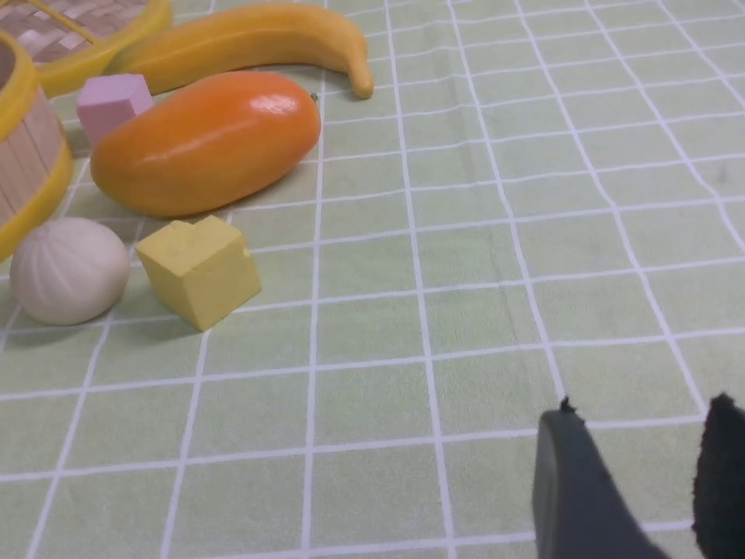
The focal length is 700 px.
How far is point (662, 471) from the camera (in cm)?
23.8
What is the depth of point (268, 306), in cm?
31.8
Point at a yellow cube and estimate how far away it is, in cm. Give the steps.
Pixel: (195, 257)
Opposite edges: (172, 221), (228, 313)
Apparent span = sqrt((228 - 172)^2 + (313 - 221)^2) = 108 px
True span ≈ 4.7 cm
Depth = focal length * true span / apparent span = 700 * 4.7 / 108 = 30.5 cm
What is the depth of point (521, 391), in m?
0.268
